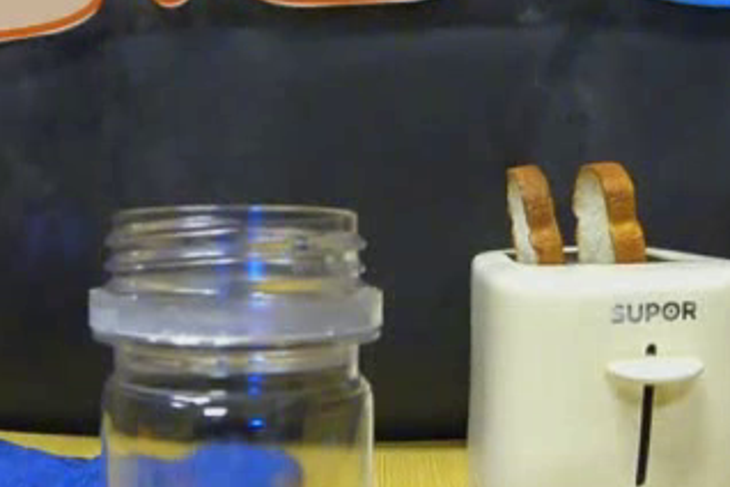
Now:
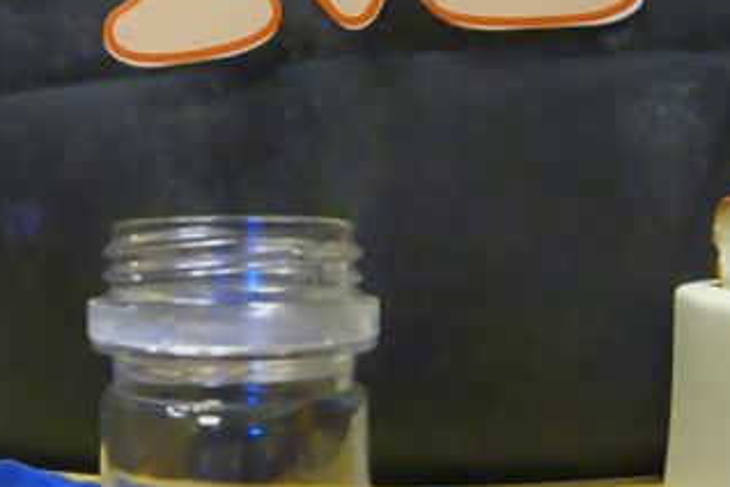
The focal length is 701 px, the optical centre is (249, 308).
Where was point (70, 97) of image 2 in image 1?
out of view
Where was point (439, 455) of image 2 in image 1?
hidden
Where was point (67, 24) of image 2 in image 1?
out of view
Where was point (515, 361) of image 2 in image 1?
hidden
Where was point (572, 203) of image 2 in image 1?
[371, 172]
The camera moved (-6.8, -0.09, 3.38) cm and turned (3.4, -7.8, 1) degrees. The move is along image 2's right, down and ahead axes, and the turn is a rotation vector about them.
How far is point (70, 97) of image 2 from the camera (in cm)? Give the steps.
Match in image 1: out of view, so can't triangulate
Depth: about 46.7 cm
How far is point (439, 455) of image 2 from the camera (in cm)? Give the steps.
Match in image 1: hidden, so can't triangulate
Depth: about 48.3 cm
